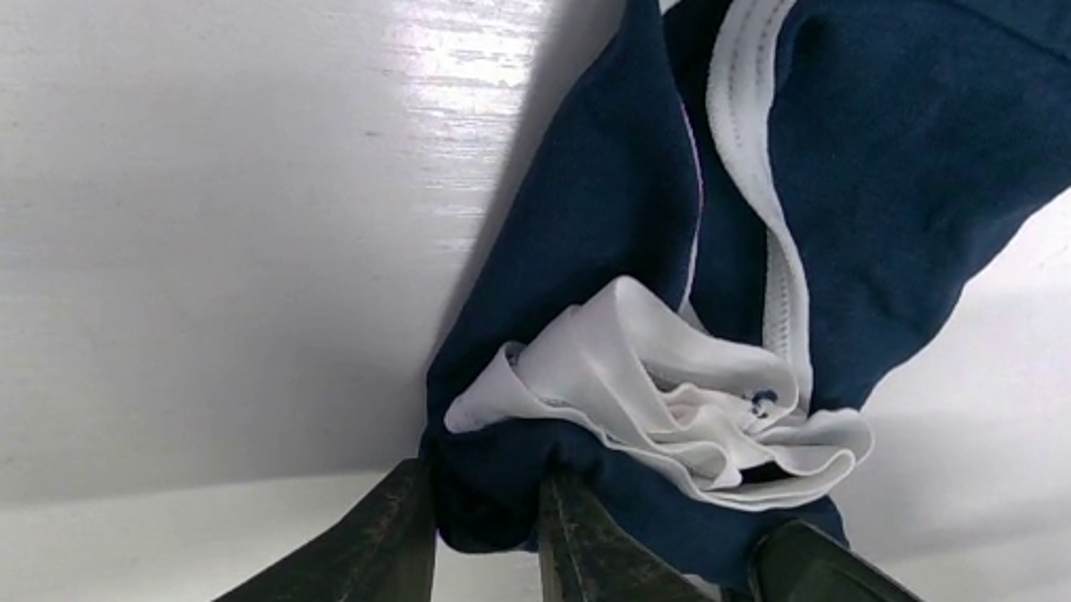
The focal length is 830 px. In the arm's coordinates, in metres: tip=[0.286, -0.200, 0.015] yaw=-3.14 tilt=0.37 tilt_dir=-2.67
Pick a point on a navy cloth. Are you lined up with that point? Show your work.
Navy cloth: pixel (987, 39)
Going straight down, the gripper lands at: (484, 473)
Offset right in the picture: about 0.076 m
Offset up in the picture: about 0.070 m
Picture right, in the arm's axes = (cos(yaw), sin(yaw)) = (cos(-3.14), sin(-3.14)) = (-1.000, -0.002)
Picture up, in the arm's axes = (-sin(yaw), cos(yaw)) = (0.002, -1.000)
Move = offset right * picture right + offset up * picture up = 0.076 * (-1.000, -0.002) + 0.070 * (0.002, -1.000) = (-0.076, -0.070) m
Target = tip + move = (0.286, -0.200) + (-0.076, -0.070) = (0.210, -0.270) m
Length of the move = sqrt((-0.076)^2 + (-0.070)^2) = 0.103 m
Lined up (within 0.02 m)? 0.103 >= 0.02, so no
